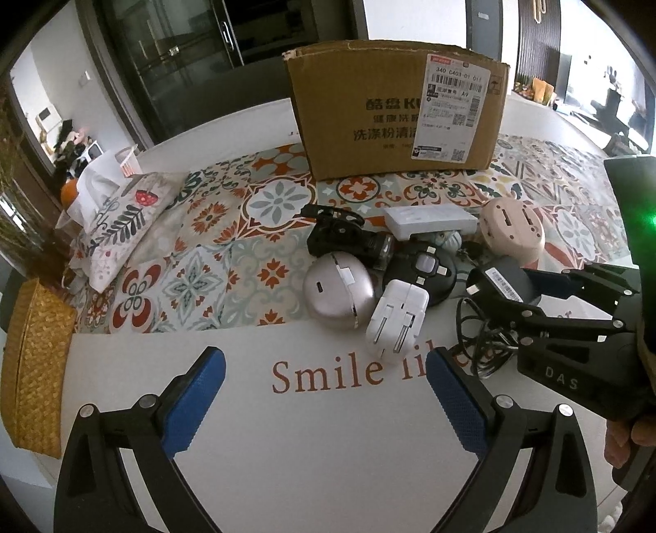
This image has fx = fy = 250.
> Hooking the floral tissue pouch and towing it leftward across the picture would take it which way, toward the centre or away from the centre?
away from the centre
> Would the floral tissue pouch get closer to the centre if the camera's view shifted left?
yes
